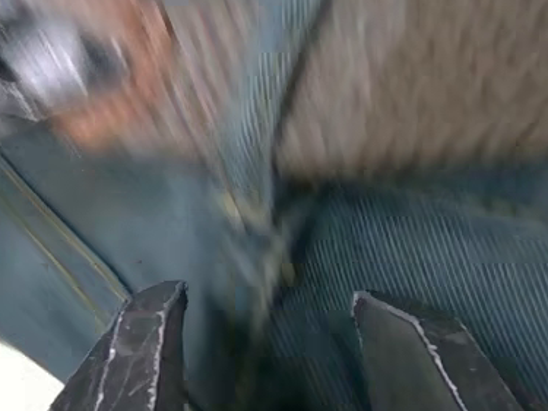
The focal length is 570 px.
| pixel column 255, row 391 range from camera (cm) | 11.0 |
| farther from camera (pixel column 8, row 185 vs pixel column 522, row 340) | pixel column 8, row 185 |
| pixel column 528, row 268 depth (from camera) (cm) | 9.6 |
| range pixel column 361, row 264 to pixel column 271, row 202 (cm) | 2.0 |
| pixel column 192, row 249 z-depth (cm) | 11.7 |
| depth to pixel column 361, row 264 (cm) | 10.6 |
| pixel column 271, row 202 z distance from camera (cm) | 10.9 |
